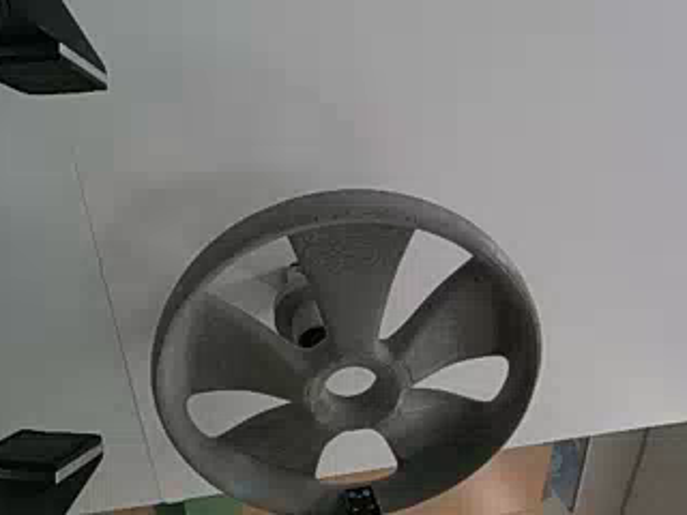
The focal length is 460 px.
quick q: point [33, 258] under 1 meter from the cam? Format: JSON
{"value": true}
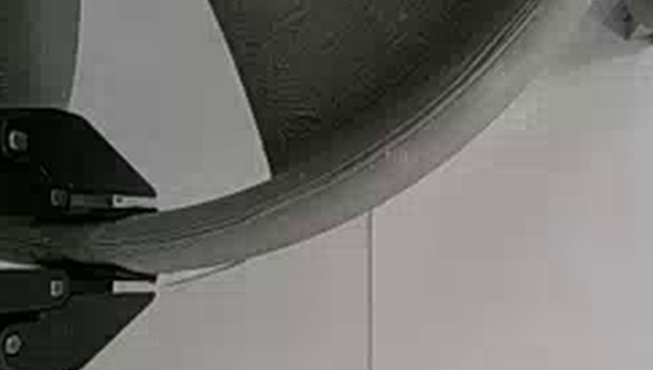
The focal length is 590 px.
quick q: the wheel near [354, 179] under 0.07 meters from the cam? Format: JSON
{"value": false}
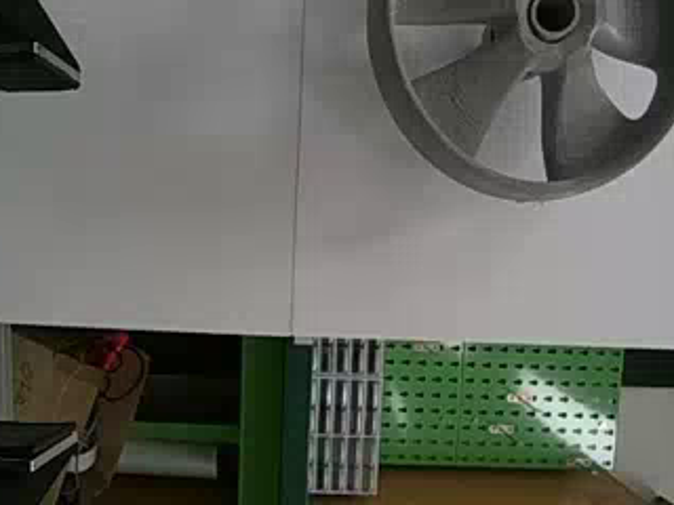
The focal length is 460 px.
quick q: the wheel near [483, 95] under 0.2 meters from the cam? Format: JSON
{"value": false}
